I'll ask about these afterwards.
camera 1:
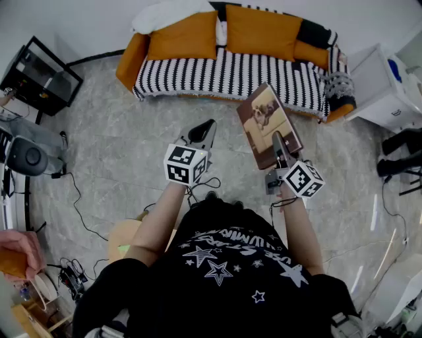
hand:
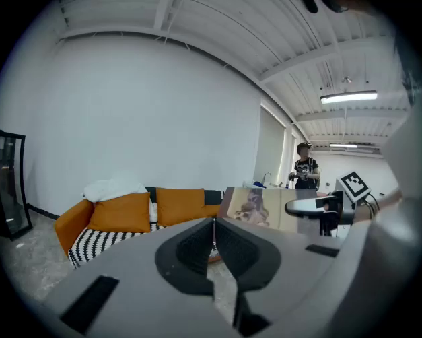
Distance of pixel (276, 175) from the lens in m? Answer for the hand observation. 2.6
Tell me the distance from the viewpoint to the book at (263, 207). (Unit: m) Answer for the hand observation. 0.2
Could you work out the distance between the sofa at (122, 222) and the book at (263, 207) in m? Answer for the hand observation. 0.9
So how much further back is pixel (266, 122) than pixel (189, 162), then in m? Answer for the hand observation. 1.0
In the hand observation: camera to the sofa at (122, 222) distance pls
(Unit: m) 0.6
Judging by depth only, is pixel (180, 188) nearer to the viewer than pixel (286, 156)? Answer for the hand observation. yes
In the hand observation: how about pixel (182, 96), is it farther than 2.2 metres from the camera no
